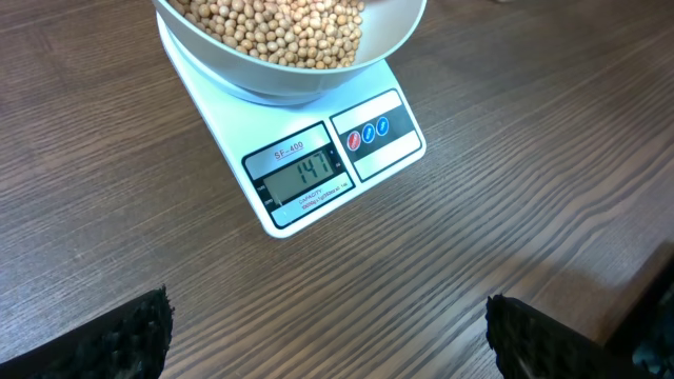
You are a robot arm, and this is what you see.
I'm about to grab the display located at (286, 183). How wide is it? In inches, please. Just the number.

0.8

Need to know how long the display located at (286, 183) is before moving on. In inches, please. Just the number.

1.9

Along the viewing direction, how far away is the bowl located at (392, 16)? In inches, please. Just the number.

8.8

In this picture, how far from the camera is the white scale located at (312, 152)? In inches, please. Just the number.

9.8

